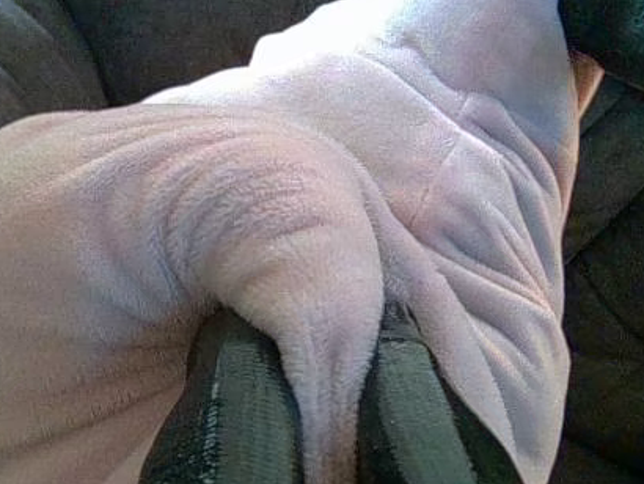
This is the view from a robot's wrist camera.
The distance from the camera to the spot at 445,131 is 6.7 in.
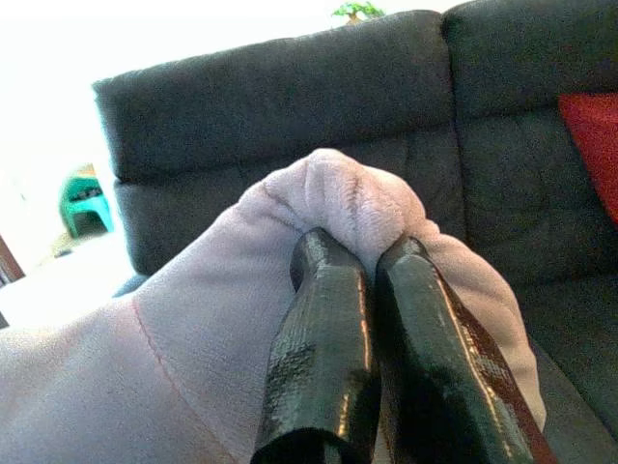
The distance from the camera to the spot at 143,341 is 4.1 in.
